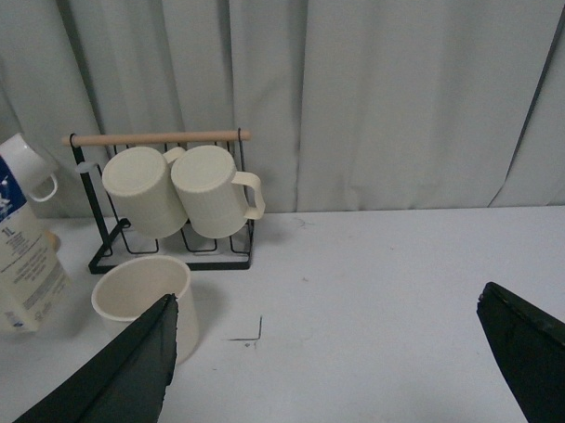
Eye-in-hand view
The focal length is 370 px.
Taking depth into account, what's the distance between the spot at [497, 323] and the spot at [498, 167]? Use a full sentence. distance from the spot at [497, 323] to the spot at [498, 167] is roughly 58.2 cm
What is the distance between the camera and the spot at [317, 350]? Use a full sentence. Measured from the camera, the spot at [317, 350] is 39.8 cm away.
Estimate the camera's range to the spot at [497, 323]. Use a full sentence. The distance between the lens and the spot at [497, 323] is 9.1 cm.
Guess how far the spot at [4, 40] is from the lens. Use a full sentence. The spot at [4, 40] is at a depth of 46.4 cm.
